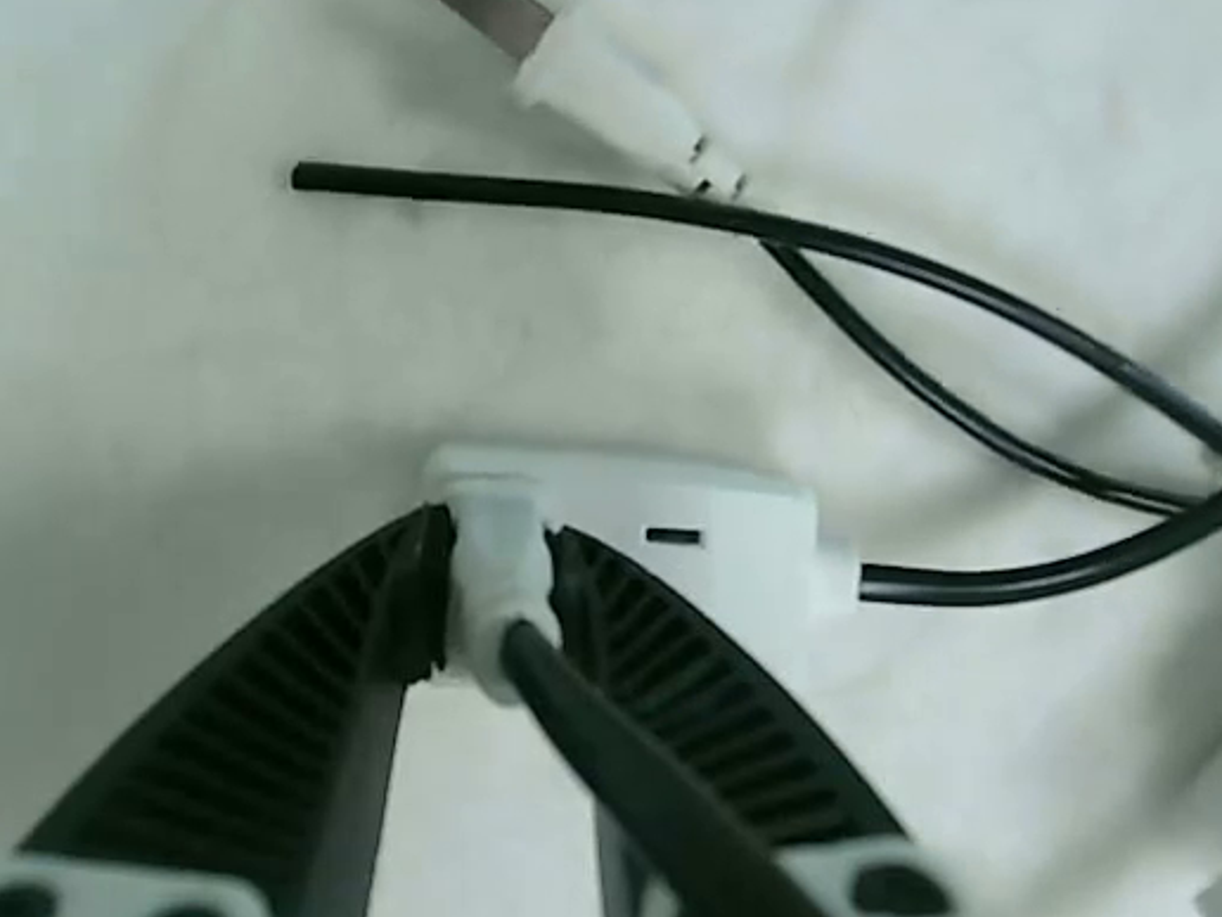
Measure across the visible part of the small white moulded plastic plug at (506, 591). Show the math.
Physical size: about 1.2 cm
Endpoints: (450, 593), (549, 591)
Apparent size = sqrt((549 - 450)^2 + (593 - 591)^2) = 99 px
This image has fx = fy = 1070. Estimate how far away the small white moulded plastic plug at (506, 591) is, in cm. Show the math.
Depth = focal length * physical size / apparent size = 1070 * 1.2 / 99 = 13.0 cm
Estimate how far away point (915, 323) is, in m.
0.167
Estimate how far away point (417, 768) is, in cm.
16.2
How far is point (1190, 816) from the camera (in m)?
0.173
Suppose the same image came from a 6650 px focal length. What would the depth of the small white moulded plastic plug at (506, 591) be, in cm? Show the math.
Depth = focal length * physical size / apparent size = 6650 * 1.2 / 99 = 80.6 cm
